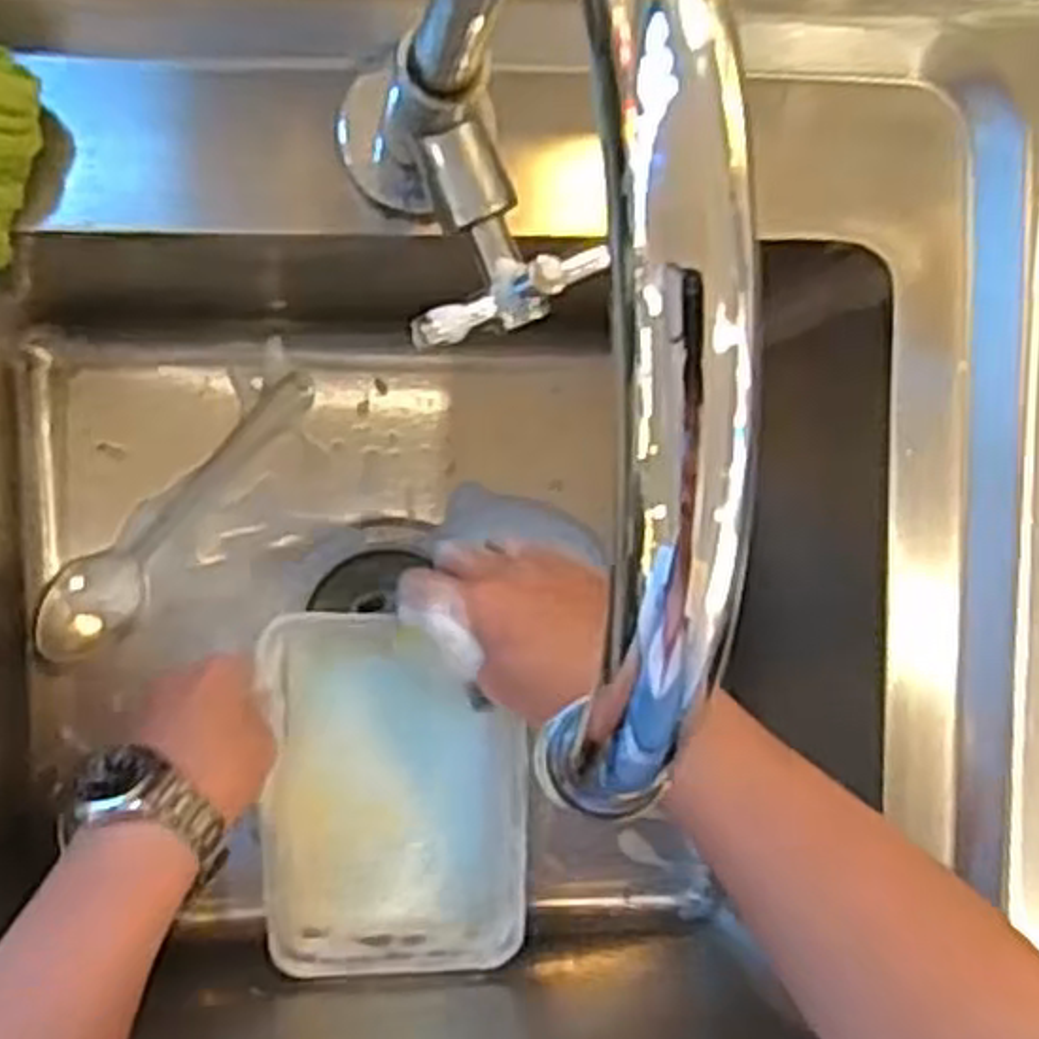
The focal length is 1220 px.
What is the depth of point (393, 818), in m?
0.568
